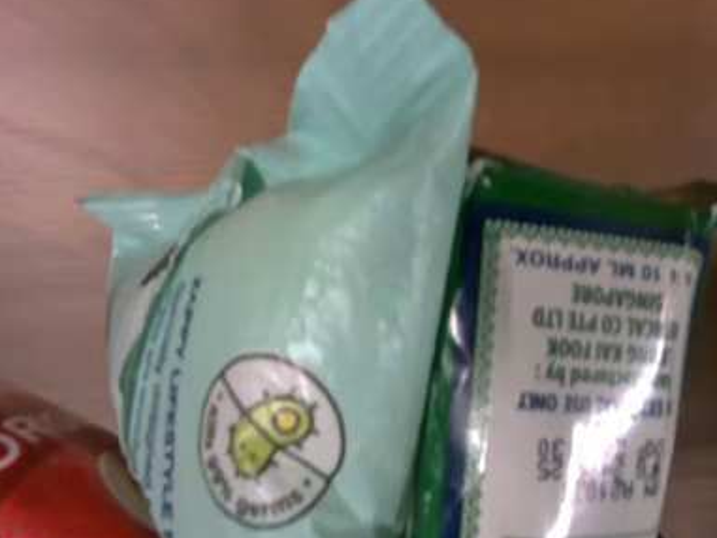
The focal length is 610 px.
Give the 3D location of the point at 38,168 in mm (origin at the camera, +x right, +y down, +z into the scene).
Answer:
(-96, -30, 203)

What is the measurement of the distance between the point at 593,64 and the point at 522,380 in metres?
0.169

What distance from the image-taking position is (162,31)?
0.647ft

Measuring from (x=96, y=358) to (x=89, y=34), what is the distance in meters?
0.099

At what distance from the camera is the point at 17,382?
0.210 m

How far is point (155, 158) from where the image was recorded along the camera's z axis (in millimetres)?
202

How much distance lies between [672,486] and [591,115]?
139mm

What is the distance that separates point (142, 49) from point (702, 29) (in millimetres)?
179

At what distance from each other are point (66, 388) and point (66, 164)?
0.071 meters

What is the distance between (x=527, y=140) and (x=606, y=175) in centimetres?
3.0

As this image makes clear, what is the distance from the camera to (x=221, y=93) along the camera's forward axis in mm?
198

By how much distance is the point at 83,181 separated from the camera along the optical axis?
20.3 centimetres

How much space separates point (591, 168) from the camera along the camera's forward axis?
0.646 ft

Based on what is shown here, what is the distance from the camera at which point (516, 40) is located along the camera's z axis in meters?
0.193

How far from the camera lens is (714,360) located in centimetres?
20.3

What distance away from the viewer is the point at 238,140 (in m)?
0.199

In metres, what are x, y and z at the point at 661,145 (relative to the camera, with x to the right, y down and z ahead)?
(0.102, -0.042, 0.196)

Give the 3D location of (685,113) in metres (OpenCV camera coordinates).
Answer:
(0.110, -0.053, 0.194)
